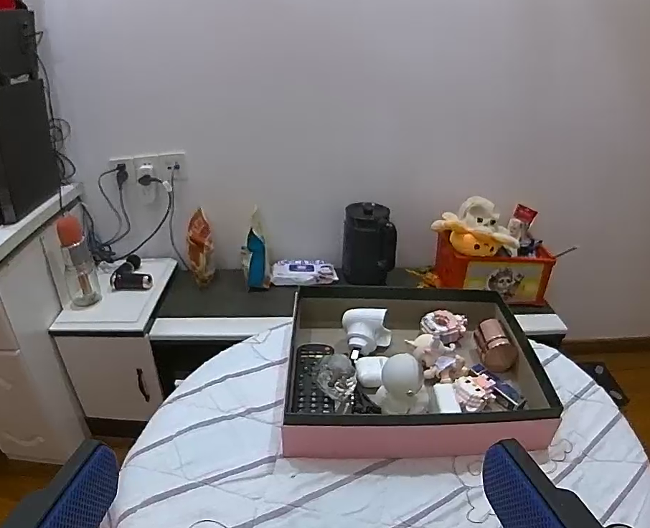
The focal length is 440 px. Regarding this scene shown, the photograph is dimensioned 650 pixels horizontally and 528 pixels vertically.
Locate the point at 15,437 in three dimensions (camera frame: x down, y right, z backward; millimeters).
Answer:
(504, -942, -1027)

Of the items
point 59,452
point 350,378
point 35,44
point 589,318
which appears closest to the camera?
point 350,378

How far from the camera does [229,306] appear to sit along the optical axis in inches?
47.30

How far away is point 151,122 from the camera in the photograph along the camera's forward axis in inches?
47.17

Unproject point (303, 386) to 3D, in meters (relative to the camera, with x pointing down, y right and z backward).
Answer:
(0.131, -0.022, -0.462)

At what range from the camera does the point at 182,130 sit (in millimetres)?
1219

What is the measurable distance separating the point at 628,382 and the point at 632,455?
1476mm

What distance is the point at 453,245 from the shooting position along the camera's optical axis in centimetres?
118.9

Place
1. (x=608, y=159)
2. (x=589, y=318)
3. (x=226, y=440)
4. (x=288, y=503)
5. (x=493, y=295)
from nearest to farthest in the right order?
(x=288, y=503) → (x=226, y=440) → (x=493, y=295) → (x=608, y=159) → (x=589, y=318)

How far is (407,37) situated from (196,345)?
103.6 centimetres

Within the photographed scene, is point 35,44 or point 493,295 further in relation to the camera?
point 35,44

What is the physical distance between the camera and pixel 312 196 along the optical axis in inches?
52.34

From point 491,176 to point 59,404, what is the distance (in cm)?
147.8

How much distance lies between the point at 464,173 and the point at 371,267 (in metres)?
0.427

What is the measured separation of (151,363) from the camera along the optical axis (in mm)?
1102

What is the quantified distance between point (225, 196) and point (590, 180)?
1235 mm

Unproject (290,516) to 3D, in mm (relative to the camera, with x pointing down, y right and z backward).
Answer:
(215, -27, -333)

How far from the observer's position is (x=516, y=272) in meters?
1.196

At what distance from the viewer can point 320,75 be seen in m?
1.178

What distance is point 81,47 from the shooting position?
106.9 centimetres

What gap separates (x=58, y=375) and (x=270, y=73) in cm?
105.0

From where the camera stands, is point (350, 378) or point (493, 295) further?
point (493, 295)

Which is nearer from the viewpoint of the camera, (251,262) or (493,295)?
(493,295)
